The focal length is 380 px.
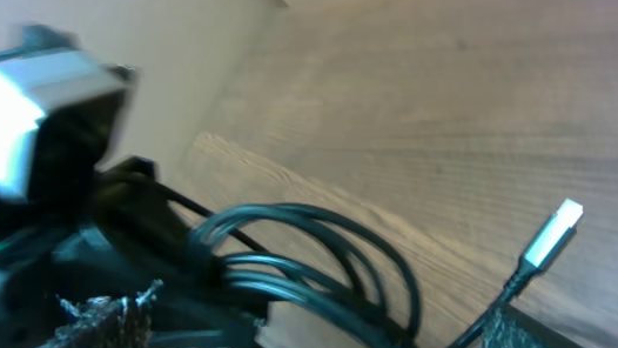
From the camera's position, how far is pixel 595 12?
324 mm

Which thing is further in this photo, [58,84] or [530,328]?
[58,84]

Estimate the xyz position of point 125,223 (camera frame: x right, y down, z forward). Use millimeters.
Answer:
(-79, 21, 165)

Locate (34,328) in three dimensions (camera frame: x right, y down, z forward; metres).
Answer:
(-0.103, 0.058, 0.145)

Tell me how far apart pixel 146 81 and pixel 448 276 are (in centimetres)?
82.0

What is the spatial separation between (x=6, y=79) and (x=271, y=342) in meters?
0.368

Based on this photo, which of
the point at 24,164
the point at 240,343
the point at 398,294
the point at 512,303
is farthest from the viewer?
the point at 398,294

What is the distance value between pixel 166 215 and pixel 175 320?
4.5cm

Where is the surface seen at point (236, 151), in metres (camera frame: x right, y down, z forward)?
(-0.139, -0.044, 0.742)

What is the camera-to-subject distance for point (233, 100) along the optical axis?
3.007ft

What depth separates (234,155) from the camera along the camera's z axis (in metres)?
0.741

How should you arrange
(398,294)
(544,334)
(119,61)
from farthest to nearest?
(119,61) > (398,294) > (544,334)

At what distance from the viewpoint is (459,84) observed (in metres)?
0.400

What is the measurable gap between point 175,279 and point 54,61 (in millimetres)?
88

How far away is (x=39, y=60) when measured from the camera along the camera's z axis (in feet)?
0.411

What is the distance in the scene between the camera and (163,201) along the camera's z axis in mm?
179

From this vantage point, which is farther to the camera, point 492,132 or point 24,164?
point 492,132

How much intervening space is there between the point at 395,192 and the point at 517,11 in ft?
0.750

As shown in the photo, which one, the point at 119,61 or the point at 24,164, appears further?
the point at 119,61

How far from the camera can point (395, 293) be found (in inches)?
13.00

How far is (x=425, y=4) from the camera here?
522 millimetres

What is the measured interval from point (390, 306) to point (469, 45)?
0.964 ft

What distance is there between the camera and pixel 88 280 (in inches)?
5.70
